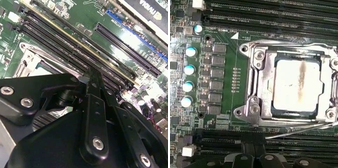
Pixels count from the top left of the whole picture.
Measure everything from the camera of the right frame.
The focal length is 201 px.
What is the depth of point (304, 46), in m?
0.180
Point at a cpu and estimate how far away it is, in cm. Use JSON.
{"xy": [297, 86], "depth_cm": 17.4}
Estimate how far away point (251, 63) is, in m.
0.173
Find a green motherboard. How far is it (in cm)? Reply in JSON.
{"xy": [231, 109], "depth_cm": 17.6}
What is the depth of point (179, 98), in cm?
17.1
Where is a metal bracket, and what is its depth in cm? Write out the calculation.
Pixel: (256, 69)
Opposite edges: (288, 127), (294, 43)
Apparent span = √((294 - 288)² + (127 - 43)²) = 84 px
True span ≈ 7.5 cm
Depth = focal length × true span / apparent span = 201 × 7.5 / 84 = 17.9 cm
